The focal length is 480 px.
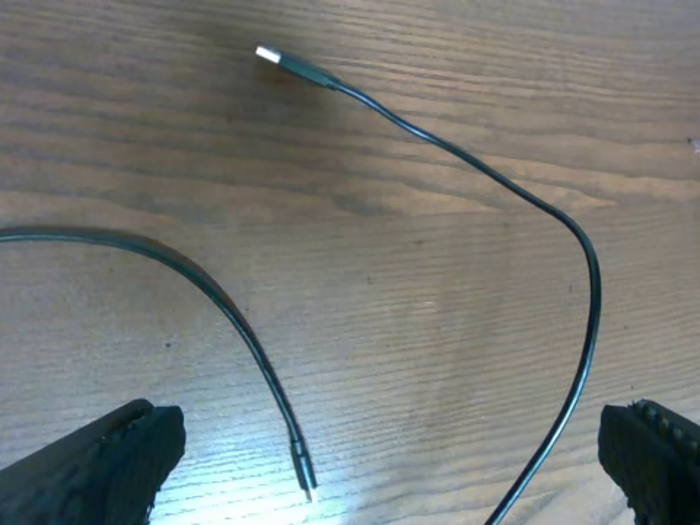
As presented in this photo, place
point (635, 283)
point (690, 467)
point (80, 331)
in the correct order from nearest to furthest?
point (690, 467) → point (80, 331) → point (635, 283)

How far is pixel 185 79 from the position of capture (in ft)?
0.82

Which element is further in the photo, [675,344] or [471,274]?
[675,344]

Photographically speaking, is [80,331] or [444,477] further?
[444,477]

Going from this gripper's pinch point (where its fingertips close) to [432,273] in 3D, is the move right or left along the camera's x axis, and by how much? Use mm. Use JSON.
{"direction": "right", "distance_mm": 41}

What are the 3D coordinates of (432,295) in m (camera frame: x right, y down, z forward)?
(0.049, 0.019, 0.275)

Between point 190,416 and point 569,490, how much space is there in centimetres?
23.2

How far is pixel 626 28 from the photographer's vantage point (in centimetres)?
35.1

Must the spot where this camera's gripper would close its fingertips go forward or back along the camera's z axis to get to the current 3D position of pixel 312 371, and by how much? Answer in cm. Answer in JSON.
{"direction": "forward", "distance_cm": 15.4}

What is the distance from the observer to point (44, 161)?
0.23 metres

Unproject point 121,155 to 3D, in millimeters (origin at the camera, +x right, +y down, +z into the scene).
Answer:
(-108, -51, 236)

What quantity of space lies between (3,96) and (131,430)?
20.7cm

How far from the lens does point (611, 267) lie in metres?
0.32

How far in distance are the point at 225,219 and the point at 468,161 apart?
0.489ft

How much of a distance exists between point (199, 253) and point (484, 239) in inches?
6.52

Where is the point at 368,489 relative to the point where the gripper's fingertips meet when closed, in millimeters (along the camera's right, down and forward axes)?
(2, 86, 155)

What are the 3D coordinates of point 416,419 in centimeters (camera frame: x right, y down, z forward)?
(3.8, 8.8, 26.2)

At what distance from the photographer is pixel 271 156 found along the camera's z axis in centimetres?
25.7

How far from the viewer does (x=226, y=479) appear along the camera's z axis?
0.23m

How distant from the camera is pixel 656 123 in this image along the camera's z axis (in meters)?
0.35

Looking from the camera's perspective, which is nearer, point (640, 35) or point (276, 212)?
point (276, 212)

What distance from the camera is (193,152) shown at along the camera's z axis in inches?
9.66

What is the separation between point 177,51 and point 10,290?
137 mm

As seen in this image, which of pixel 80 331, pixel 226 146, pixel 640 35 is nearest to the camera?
pixel 80 331

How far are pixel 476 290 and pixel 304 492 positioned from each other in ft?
0.48

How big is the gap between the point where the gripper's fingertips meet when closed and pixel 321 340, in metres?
0.16

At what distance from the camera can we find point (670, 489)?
0.239 feet
